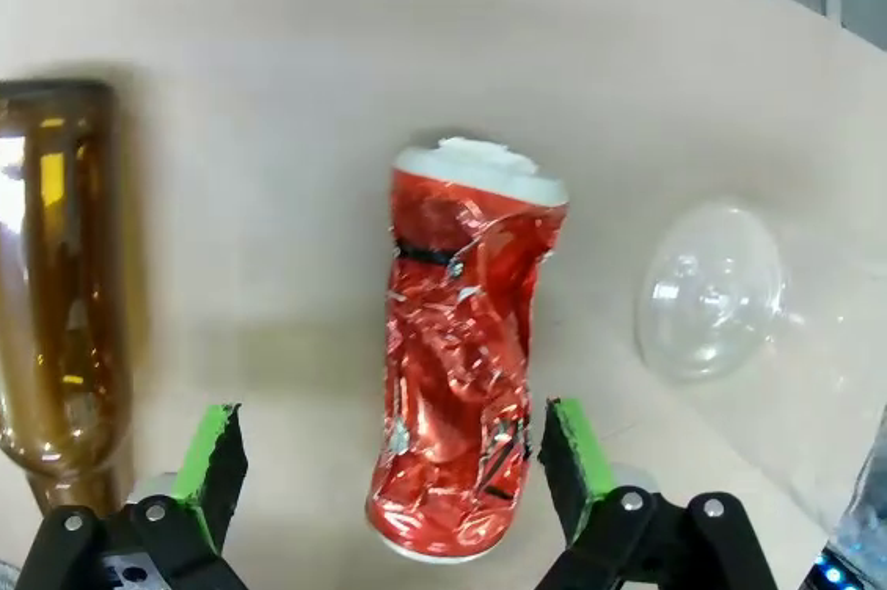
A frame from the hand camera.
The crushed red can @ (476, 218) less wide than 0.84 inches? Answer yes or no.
No.
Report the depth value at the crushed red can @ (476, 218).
5.8 inches.
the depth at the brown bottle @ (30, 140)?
5.0 inches.
